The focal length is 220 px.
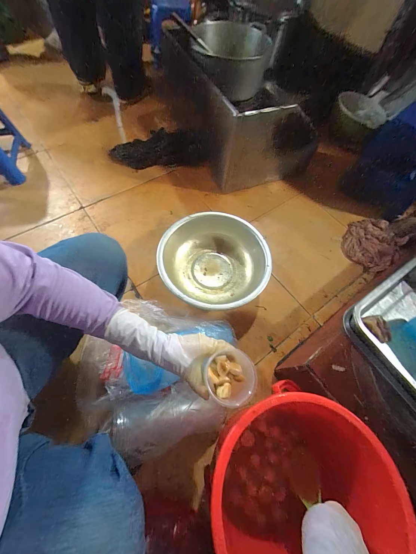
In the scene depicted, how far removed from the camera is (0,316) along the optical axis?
29.9 centimetres

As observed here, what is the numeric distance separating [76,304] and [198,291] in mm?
415

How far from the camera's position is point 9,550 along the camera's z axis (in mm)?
171

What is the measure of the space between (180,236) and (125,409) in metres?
0.51

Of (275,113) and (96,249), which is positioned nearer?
(96,249)

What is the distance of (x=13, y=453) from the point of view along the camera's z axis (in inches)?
8.16

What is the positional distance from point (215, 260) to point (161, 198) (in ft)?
1.14

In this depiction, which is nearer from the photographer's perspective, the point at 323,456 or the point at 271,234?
the point at 323,456

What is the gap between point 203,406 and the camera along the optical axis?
0.51 metres

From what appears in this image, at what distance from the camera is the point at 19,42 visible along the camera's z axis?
4.635 ft

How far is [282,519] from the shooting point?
44.4cm

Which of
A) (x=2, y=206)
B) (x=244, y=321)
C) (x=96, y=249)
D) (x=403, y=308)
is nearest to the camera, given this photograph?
(x=96, y=249)

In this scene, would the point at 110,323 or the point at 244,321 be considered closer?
the point at 110,323

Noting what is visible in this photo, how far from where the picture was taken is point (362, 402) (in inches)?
16.86

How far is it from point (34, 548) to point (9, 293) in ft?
0.80

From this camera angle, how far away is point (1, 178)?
2.867 feet

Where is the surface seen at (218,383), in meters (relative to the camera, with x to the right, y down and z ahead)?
(0.017, 0.174, 0.366)

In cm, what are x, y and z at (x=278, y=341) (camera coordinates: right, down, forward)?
(20.8, 19.2, 66.6)

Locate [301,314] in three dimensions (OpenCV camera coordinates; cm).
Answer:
(29.8, 11.8, 71.4)

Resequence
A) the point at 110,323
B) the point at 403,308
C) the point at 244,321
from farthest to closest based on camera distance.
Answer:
the point at 244,321, the point at 403,308, the point at 110,323

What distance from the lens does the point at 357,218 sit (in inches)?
35.91

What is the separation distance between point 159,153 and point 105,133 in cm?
37.6

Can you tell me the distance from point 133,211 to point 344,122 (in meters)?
1.06
